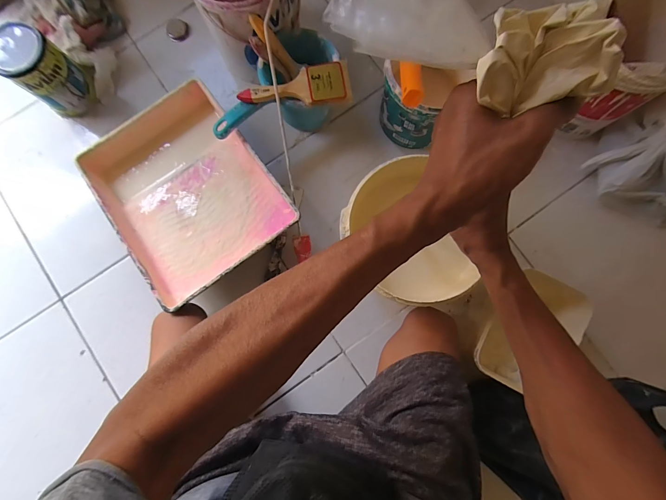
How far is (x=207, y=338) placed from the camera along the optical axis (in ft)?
0.590

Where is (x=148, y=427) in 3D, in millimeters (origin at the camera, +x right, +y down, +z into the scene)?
(-94, 90, 156)

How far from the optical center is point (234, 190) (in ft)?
1.926

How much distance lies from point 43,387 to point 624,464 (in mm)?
907

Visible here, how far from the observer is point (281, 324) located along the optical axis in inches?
6.91

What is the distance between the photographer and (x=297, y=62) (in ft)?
1.866

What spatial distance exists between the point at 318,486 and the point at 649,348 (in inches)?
27.42

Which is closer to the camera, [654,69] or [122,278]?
[654,69]

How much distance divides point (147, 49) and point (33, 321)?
633 mm

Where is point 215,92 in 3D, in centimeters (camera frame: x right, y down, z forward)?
(-26.3, -35.1, 68.5)

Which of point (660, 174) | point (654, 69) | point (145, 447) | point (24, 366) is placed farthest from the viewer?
point (24, 366)

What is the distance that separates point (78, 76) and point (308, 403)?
2.643 ft

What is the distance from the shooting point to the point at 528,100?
0.595ft

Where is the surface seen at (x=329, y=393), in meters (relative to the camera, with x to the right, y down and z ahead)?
(-0.008, 0.280, 0.600)

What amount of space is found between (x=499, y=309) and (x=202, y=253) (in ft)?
1.584

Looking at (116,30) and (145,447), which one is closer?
(145,447)

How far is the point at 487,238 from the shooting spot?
30.1 centimetres

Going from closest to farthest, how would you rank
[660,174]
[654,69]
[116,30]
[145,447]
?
[145,447], [654,69], [660,174], [116,30]

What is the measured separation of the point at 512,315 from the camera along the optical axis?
0.935ft

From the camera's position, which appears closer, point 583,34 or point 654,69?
point 583,34

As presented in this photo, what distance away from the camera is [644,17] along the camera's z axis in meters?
0.526

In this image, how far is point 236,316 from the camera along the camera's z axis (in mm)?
184

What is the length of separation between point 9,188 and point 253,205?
532mm
